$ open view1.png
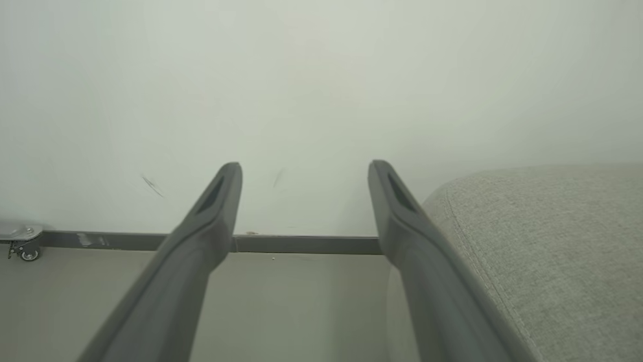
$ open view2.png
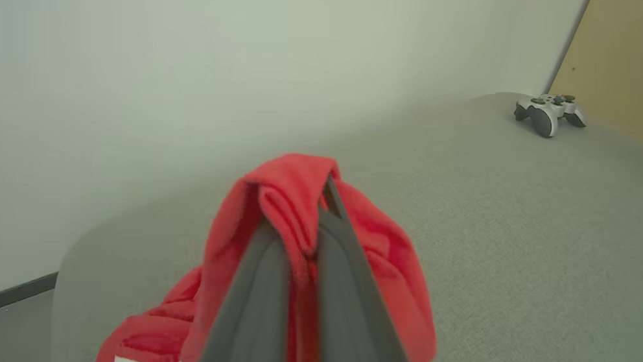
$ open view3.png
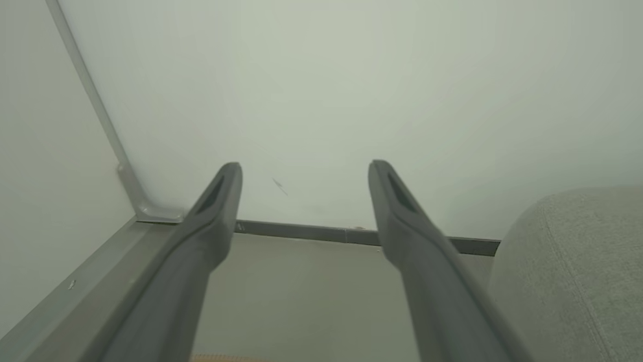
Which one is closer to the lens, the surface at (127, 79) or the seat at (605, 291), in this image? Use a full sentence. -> In the comparison between the surface at (127, 79) and the seat at (605, 291), the closer to the camera is the seat at (605, 291).
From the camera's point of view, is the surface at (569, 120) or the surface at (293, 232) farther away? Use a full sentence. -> Between the surface at (293, 232) and the surface at (569, 120), the one lying at greater depth is the surface at (293, 232).
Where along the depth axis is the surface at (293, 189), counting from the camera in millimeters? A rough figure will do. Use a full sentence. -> Looking through the camera, the surface at (293, 189) is about 871 mm away.
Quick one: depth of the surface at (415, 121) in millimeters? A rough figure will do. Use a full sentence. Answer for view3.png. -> The range from the camera to the surface at (415, 121) is 696 mm.
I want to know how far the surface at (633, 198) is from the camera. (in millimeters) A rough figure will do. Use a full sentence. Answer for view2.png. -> The surface at (633, 198) has a depth from the camera of 560 mm.
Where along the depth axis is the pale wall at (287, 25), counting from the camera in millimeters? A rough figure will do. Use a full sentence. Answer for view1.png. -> As far as I can tell, the pale wall at (287, 25) is 516 mm from the camera.
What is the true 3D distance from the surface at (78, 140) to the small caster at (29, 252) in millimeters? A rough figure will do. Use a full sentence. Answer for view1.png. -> The surface at (78, 140) and the small caster at (29, 252) are 355 mm apart.
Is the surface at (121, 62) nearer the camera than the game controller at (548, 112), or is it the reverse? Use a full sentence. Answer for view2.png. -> Looking at the surface at (121, 62) and the game controller at (548, 112), what sits nearer the lens is the surface at (121, 62).
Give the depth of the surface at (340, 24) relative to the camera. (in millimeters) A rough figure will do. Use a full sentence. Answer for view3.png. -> The surface at (340, 24) sits 629 mm from the camera.
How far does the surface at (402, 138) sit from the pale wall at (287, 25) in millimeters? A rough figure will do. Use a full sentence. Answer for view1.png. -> Measured point to point, the pale wall at (287, 25) and the surface at (402, 138) are 290 mm apart.
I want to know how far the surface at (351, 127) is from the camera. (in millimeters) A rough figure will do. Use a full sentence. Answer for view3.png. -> The surface at (351, 127) sits 736 mm from the camera.
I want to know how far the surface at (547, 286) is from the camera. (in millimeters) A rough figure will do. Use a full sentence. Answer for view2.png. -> The z-distance from the camera to the surface at (547, 286) is 405 mm.
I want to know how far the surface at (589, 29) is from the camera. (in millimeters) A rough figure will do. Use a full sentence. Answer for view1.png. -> The surface at (589, 29) is at a depth of 527 mm.
